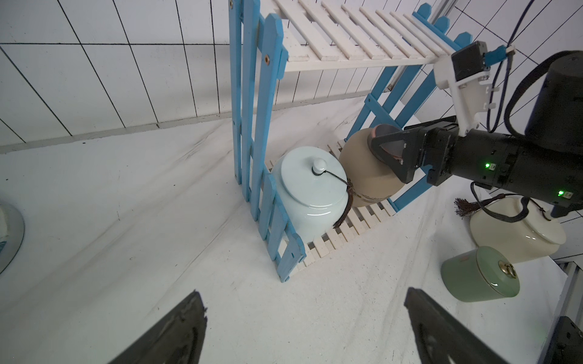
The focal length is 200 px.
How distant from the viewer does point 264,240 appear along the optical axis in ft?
1.155

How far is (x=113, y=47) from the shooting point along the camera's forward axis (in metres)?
0.311

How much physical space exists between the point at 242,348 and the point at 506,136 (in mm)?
388

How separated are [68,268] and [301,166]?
12.92 inches

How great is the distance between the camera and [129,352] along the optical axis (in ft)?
0.205

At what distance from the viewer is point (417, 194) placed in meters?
0.373

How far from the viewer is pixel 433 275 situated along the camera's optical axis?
0.413 meters

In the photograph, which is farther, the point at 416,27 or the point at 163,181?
the point at 163,181

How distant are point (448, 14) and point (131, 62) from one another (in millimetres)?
769

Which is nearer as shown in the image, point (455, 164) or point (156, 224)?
point (455, 164)

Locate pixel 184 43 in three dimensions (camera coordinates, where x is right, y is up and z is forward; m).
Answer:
(-0.203, 0.227, 0.356)

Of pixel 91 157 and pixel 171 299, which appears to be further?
pixel 91 157

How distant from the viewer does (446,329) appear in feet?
0.219

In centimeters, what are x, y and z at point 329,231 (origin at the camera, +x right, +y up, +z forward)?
(5.5, -8.6, 38.5)

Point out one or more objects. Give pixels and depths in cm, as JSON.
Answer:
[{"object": "shelf", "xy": [247, 115], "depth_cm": 22.6}, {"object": "cream canister", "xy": [517, 236], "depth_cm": 40.5}, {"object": "green canister", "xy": [472, 277], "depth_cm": 35.8}, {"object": "tan canister", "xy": [363, 179], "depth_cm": 33.2}, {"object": "pale blue canister", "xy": [310, 196], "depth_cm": 26.0}]

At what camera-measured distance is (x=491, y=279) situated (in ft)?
1.109

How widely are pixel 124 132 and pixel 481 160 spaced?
561 mm

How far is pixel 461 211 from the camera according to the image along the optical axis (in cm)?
52.8
